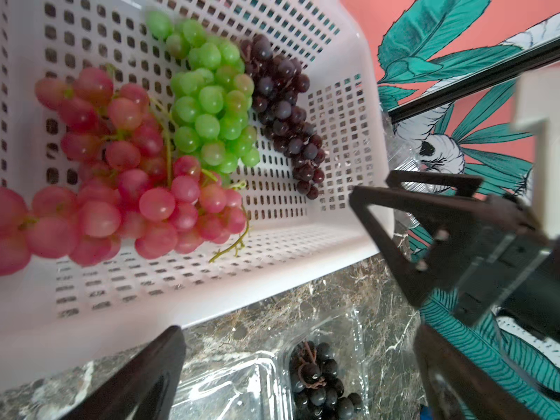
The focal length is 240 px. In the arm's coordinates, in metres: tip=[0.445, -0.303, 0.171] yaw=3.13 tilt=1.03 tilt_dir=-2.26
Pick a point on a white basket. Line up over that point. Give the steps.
White basket: at (58, 315)
Spot straight below the gripper: (166, 304)
Error right in the image ≈ -0.069 m
Error up in the image ≈ 0.008 m (as if seen from straight overhead; perspective puts the point's pixel below the landing spot)
Image right, in the arm's axes = (cos(yaw), sin(yaw)) = (cos(3.13), sin(3.13)) = (-1.000, 0.012)
Image up, in the arm's axes = (-sin(yaw), cos(yaw)) = (-0.012, -1.000)
Move = error right · image right + error up · image up = -0.069 · (-1.000, 0.012) + 0.008 · (-0.012, -1.000) = (0.069, -0.009) m
Goal = tip + move = (0.445, -0.303) + (0.069, -0.009) = (0.514, -0.312) m
Distance to move = √(0.069² + (-0.009)²) = 0.070 m
Already lined up (within 0.02 m)? 0.070 ≥ 0.02, so no
